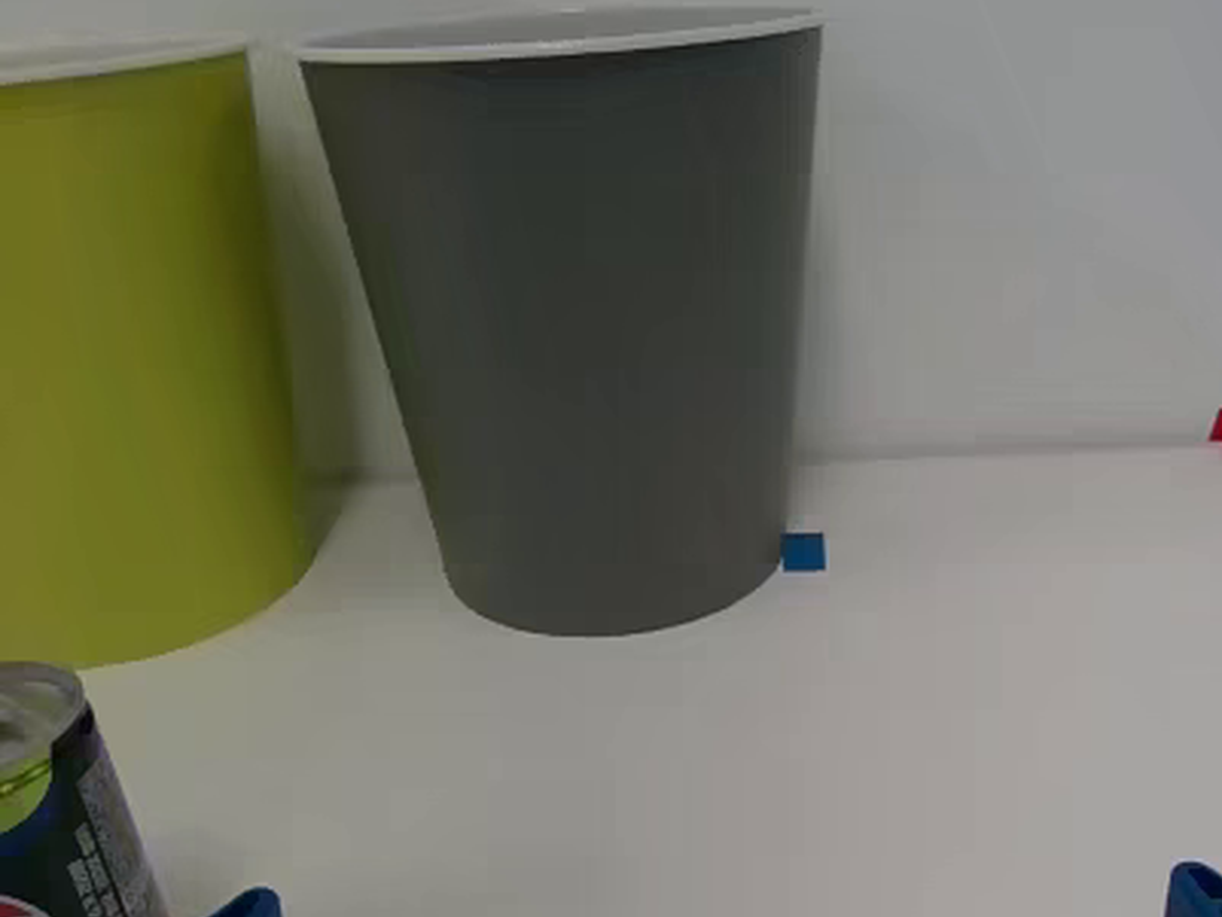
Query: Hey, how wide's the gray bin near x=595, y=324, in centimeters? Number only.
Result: 16.8
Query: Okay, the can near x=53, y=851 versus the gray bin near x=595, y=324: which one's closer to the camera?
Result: can
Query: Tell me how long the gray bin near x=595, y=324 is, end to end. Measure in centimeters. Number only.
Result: 28.3
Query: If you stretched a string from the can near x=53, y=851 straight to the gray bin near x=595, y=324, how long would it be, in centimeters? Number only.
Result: 24.0
